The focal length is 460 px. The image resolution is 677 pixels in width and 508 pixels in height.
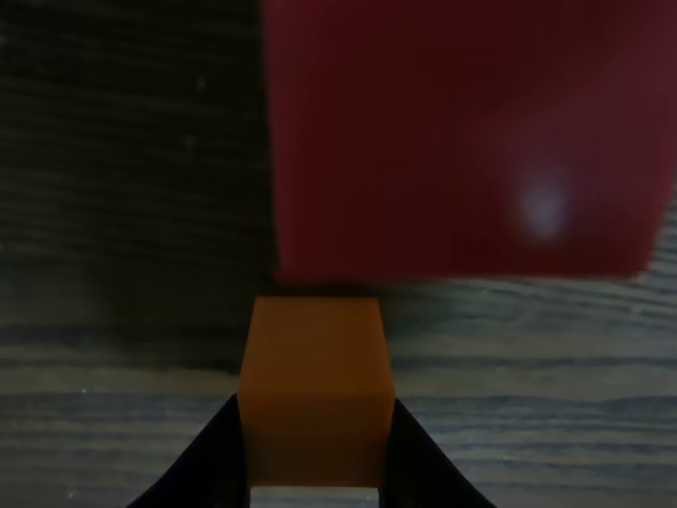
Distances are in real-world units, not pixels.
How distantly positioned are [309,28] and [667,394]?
11.3cm

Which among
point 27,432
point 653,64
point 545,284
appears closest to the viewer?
point 653,64

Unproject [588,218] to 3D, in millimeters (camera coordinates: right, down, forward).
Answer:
(45, -7, 86)

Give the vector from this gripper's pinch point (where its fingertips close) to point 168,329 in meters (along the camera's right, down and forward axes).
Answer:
(-0.032, -0.019, 0.005)

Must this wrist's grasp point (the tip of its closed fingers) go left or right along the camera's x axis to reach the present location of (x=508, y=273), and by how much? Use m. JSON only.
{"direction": "right", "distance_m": 0.039}

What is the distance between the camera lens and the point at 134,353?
0.104 meters

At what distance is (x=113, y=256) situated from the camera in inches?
3.61

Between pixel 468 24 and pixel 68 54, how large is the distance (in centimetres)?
6.5

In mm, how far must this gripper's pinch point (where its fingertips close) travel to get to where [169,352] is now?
37

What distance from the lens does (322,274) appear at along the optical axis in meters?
0.089

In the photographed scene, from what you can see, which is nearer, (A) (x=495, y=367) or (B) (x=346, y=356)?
(B) (x=346, y=356)

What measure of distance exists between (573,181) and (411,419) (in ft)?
0.168

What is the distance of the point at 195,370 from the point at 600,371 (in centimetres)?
9.4

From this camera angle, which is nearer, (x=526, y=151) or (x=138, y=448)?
(x=526, y=151)

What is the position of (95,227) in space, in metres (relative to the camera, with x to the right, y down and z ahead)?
(-0.049, -0.005, 0.089)

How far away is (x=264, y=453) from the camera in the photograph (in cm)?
8.1

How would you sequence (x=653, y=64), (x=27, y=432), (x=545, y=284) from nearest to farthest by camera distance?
(x=653, y=64) → (x=545, y=284) → (x=27, y=432)

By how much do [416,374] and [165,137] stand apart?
7.5cm

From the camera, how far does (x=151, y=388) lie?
4.31 inches

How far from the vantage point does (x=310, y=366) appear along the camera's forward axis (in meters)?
0.081

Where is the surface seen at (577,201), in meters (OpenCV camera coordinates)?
(0.042, -0.009, 0.084)

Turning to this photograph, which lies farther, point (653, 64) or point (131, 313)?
point (131, 313)

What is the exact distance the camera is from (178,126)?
0.080 m

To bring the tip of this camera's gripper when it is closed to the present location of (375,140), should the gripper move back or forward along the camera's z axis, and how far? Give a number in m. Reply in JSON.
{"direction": "back", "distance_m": 0.020}

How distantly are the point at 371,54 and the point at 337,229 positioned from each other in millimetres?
30

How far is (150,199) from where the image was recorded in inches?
3.39

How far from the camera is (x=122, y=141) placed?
3.18 inches
